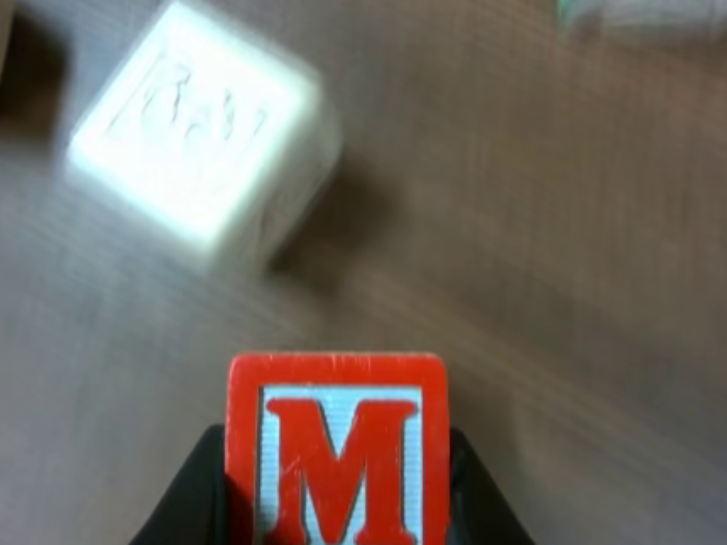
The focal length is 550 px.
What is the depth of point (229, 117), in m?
0.081
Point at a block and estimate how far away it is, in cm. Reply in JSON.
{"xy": [338, 417], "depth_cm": 6.9}
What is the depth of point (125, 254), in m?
0.111
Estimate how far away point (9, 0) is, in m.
0.117
